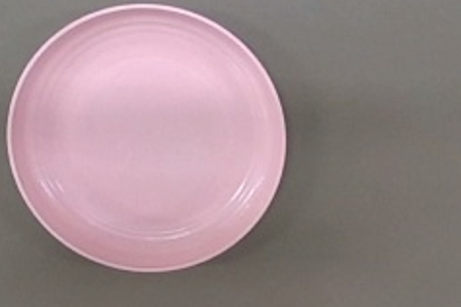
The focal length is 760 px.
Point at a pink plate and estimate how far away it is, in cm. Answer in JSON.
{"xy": [146, 133], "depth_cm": 56.3}
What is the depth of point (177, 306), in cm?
60.9
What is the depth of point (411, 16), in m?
0.549
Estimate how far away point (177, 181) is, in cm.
57.4
